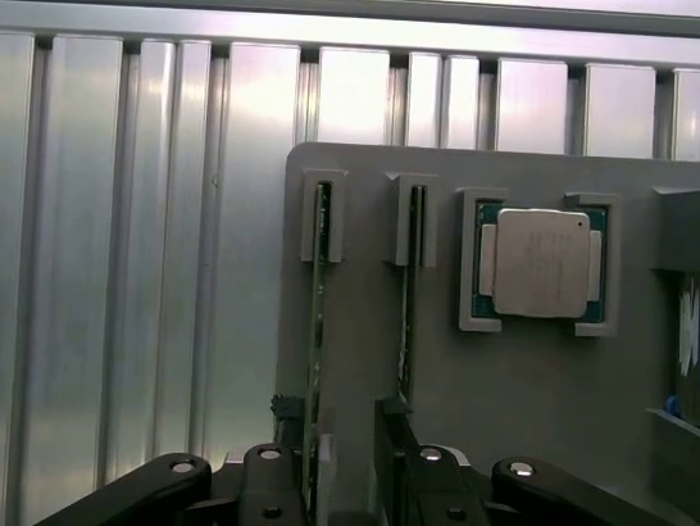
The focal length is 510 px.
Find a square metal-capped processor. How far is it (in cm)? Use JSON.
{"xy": [542, 244], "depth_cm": 20.1}
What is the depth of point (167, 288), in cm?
21.9
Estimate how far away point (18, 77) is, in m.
0.220
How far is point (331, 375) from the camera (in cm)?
21.2
